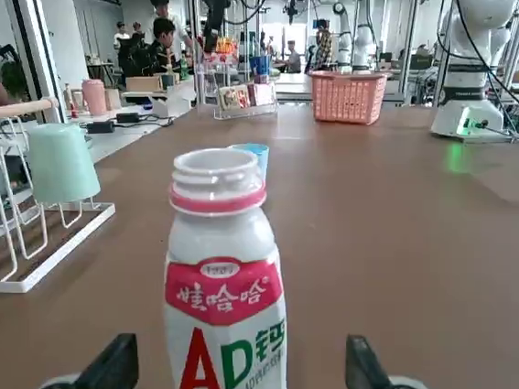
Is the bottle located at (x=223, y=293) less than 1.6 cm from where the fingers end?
No
